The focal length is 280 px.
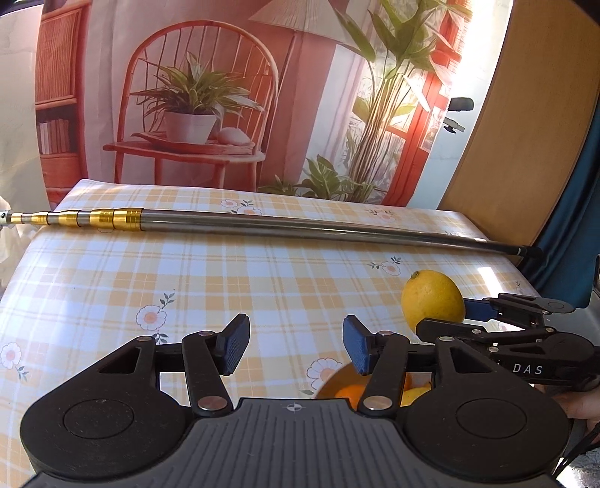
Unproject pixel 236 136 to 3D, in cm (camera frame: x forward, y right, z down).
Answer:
(68.3, -15.2, -30.6)

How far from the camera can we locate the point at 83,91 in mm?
487

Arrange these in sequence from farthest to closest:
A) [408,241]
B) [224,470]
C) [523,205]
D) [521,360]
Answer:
[523,205]
[408,241]
[521,360]
[224,470]

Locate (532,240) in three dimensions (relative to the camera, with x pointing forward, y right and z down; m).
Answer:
(0.580, 0.670, -0.036)

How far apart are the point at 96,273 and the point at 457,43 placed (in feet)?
3.221

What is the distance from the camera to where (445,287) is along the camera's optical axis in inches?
7.80

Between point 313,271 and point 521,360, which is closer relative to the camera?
point 521,360

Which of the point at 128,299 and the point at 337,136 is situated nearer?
the point at 128,299

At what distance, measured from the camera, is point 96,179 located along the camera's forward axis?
2.154ft

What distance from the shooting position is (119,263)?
28.1 centimetres

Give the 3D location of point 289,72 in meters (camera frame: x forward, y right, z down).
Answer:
(0.588, -0.012, -0.446)

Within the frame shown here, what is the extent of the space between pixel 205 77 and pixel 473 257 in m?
0.726

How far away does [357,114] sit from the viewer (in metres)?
0.683

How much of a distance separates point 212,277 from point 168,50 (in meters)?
0.585

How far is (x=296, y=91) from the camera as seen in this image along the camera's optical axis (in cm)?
62.7

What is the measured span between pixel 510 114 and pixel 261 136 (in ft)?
2.230

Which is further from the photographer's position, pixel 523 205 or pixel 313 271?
pixel 523 205

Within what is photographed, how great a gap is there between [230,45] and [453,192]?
70.2 centimetres

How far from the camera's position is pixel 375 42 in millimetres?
549

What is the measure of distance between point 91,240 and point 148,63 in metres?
0.499

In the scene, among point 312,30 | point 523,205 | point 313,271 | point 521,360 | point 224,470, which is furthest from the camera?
point 523,205

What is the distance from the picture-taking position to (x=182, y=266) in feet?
1.000

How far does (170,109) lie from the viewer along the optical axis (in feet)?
1.954
